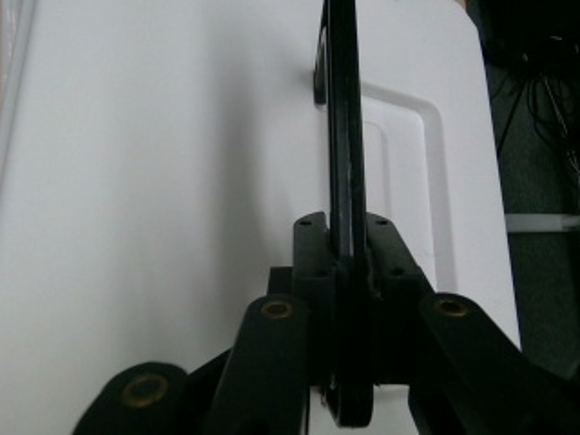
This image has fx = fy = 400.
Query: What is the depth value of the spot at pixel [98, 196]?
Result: around 17.9 centimetres
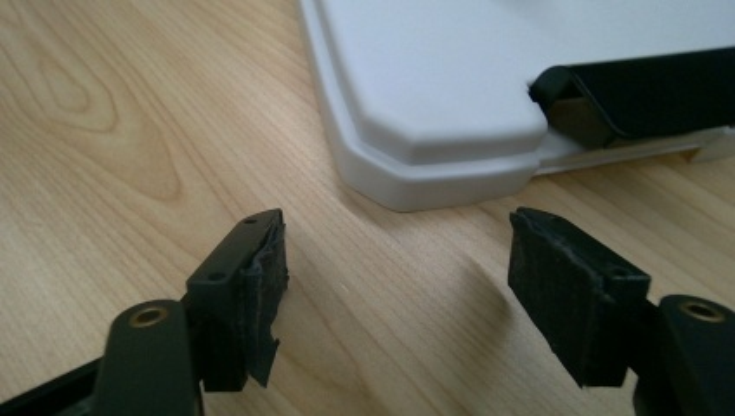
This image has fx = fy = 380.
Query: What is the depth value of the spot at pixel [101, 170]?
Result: around 11.9 centimetres
